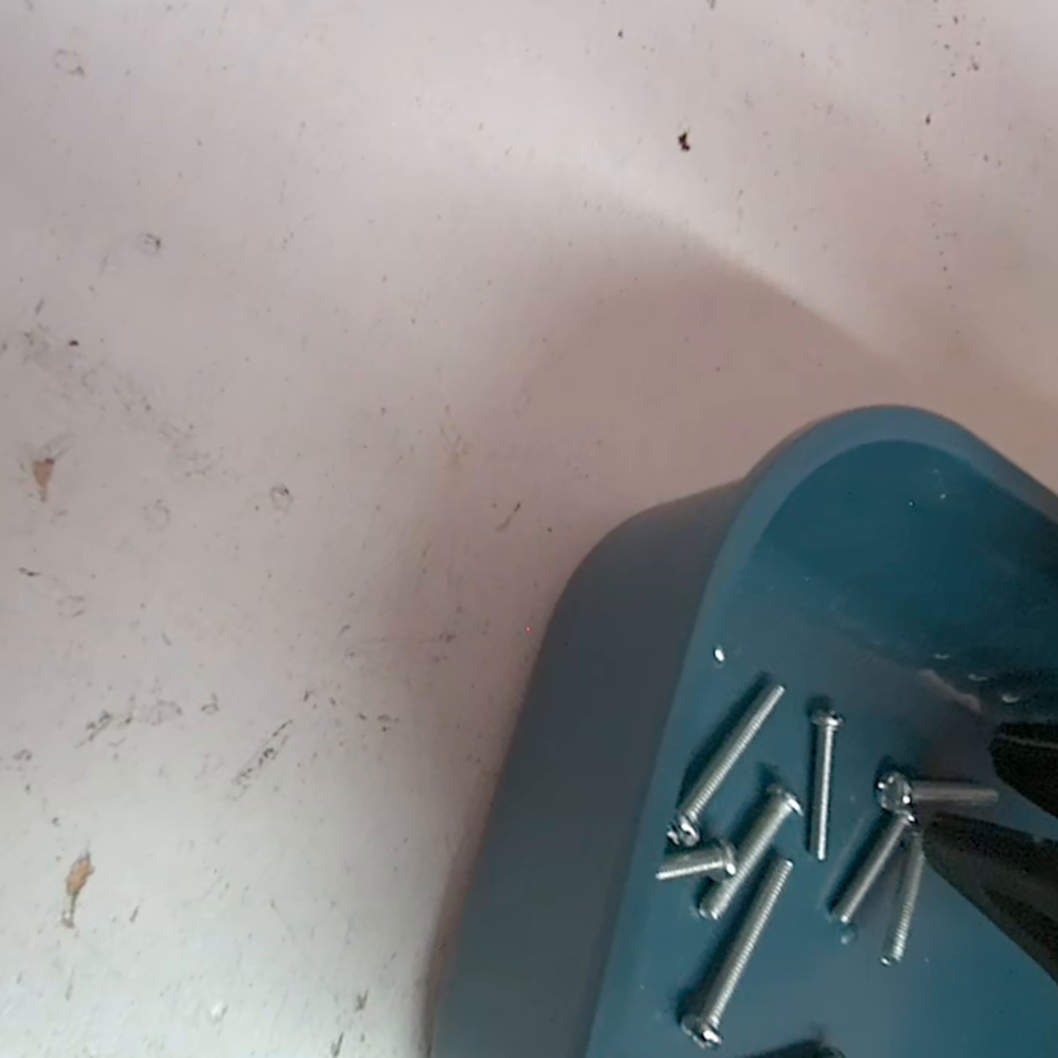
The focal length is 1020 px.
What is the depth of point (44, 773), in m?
0.165
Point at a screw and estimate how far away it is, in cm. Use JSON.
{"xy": [711, 1000], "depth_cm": 22.6}
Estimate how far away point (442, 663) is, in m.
0.201
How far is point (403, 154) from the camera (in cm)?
20.1
